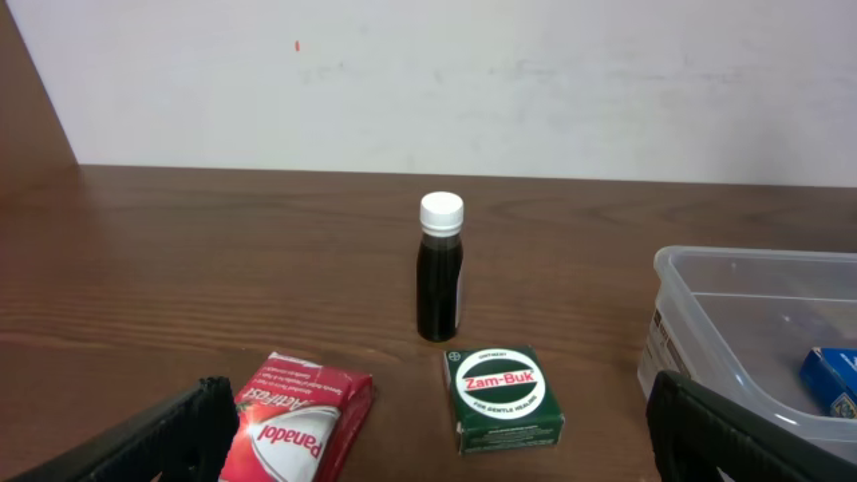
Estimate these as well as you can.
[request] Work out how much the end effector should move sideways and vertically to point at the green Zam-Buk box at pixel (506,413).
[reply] 0.045 meters to the right, 0.133 meters down
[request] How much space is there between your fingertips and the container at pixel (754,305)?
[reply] 0.288 meters
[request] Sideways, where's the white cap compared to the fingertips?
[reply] 0.008 meters to the right
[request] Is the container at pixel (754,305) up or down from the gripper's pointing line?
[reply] down
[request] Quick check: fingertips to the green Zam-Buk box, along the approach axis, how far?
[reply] 0.117 meters
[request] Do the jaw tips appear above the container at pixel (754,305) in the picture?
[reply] no
